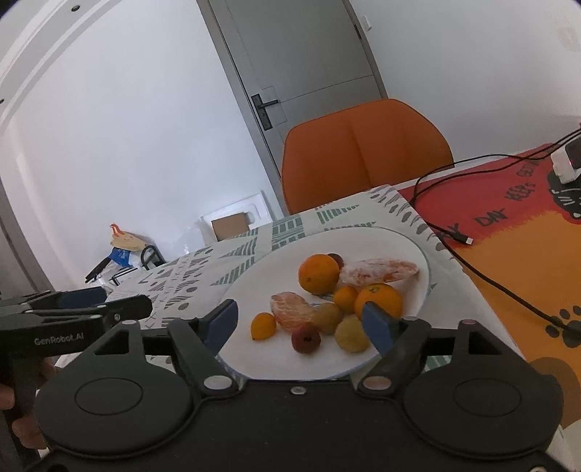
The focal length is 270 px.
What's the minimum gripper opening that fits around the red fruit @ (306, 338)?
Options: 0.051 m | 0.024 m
0.024 m
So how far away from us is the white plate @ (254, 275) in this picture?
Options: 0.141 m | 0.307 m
0.307 m
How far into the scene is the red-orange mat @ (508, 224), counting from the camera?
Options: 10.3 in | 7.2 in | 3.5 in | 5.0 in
10.3 in
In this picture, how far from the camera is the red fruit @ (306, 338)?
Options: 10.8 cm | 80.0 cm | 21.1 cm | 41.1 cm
21.1 cm
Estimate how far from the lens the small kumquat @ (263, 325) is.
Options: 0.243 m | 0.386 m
0.243 m
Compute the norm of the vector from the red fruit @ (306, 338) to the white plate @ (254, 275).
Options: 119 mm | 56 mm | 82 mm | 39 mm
119 mm
